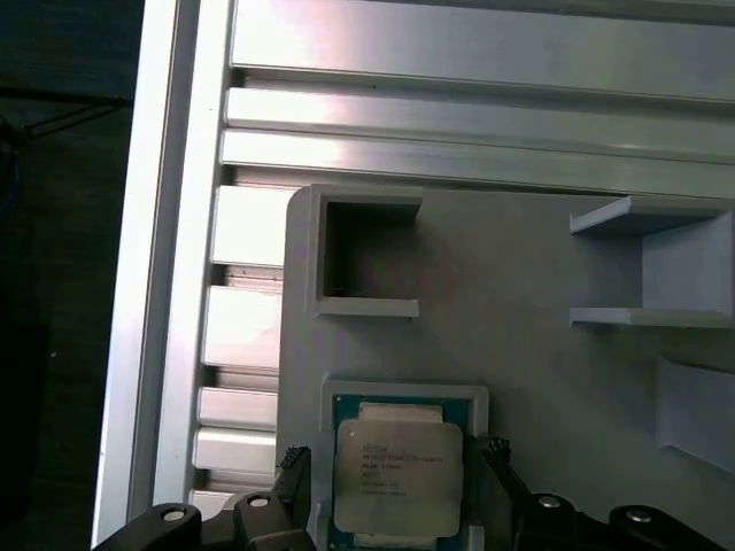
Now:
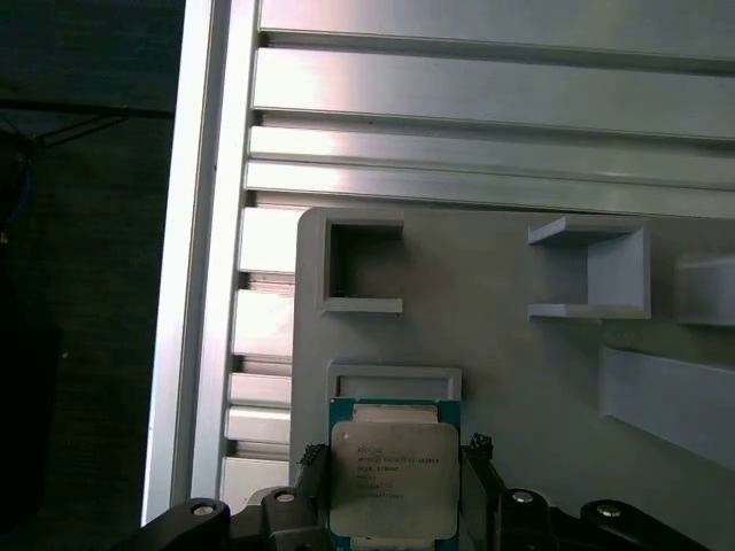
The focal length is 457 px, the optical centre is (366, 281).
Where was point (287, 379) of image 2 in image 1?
[272, 396]
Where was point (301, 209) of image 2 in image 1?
[290, 189]
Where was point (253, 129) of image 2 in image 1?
[231, 91]
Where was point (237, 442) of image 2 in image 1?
[208, 471]
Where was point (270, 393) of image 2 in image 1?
[250, 412]
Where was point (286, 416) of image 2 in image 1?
[270, 440]
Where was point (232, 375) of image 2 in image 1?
[203, 390]
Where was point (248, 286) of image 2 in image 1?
[225, 281]
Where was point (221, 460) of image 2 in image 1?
[187, 493]
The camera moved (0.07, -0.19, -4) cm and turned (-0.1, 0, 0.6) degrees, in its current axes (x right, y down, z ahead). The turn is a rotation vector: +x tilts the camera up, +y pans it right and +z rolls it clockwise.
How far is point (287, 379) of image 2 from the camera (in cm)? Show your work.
In image 1: (272, 396)
Lens distortion: small
With the camera's turn undone = (272, 396) rotated by (0.1, 0, -0.6) degrees = (273, 396)
Disparity in y = 396 - 379 = 17 px
Pixels from centre = 396 - 281 = 115 px
Depth = (focal length × move down - pixels from centre × move ahead) / disparity = (457 × (-0.19) - 115 × (-4)) / 17 = (-86.83 - (-460)) / 17 = 373.17 / 17 = 22.0 cm
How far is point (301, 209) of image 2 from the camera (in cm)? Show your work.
In image 1: (290, 189)
Lens distortion: small
With the camera's turn undone = (290, 189) rotated by (0.1, 0, -0.6) degrees = (289, 189)
Disparity in y = 189 - 209 = -20 px
Pixels from centre = 189 - 281 = -92 px
Depth = (focal length × move down - pixels from centre × move ahead) / disparity = (457 × (-0.19) - (-92) × (-4)) / (-20) = (-86.83 - 368) / (-20) = -454.83 / (-20) = 22.7 cm
